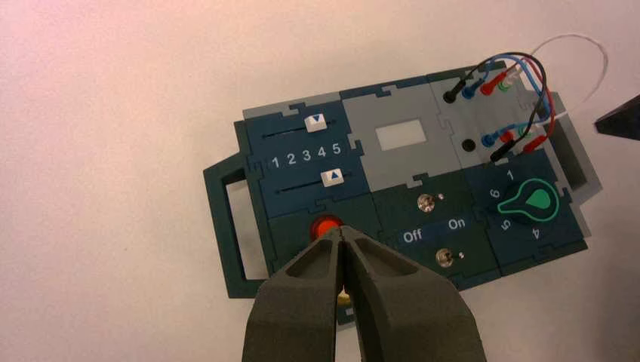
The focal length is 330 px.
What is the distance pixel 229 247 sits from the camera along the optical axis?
28.4 cm

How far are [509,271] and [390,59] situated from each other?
0.268 meters

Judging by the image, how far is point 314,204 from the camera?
30.2 centimetres

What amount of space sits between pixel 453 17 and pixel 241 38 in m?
0.274

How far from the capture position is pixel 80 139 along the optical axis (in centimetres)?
34.0

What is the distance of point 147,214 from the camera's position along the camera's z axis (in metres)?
0.331

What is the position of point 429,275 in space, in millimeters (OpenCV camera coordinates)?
(30, 25, 88)

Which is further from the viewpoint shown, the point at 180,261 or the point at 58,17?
the point at 58,17

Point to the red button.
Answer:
[327,225]

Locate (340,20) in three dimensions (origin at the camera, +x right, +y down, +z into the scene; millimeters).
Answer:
(26, -203, 406)

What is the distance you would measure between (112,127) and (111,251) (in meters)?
0.132

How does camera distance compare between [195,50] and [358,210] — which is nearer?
[358,210]

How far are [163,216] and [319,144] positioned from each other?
0.175m

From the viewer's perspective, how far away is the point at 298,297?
0.258 feet

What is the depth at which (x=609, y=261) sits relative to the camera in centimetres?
38.0

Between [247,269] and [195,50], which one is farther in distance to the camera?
[195,50]

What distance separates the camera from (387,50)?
40.1 centimetres

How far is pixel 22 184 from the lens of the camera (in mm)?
324
